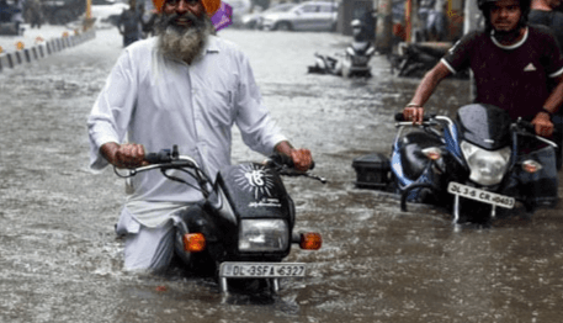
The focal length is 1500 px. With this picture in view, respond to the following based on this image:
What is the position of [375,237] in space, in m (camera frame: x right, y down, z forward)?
(0.52, 0.42, 8.42)

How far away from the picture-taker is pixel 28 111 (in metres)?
16.9

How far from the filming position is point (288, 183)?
10726 mm

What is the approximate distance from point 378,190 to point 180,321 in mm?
4716

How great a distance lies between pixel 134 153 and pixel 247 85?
93 centimetres

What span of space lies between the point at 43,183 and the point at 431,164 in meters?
2.73

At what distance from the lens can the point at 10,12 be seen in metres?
47.9

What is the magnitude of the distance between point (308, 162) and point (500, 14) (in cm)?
314

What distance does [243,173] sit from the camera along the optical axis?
20.9ft

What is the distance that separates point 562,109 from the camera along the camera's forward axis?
10.3 meters

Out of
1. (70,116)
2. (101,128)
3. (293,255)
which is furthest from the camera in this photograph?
(70,116)

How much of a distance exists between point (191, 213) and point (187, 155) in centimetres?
29

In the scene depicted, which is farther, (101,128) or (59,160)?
(59,160)

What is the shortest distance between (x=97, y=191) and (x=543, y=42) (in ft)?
10.0

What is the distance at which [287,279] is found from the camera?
7035 millimetres

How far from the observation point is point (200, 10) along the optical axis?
6689 mm

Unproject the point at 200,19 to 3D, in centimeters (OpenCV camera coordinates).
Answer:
(-36, -63, 667)

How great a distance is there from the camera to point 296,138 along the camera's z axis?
47.4 ft

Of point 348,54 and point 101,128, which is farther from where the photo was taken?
point 348,54

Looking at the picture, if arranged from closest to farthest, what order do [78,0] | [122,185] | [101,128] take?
1. [101,128]
2. [122,185]
3. [78,0]

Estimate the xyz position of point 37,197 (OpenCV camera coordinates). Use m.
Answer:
(-1.56, 0.23, 9.57)

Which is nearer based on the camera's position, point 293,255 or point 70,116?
point 293,255

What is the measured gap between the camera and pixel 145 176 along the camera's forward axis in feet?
22.3
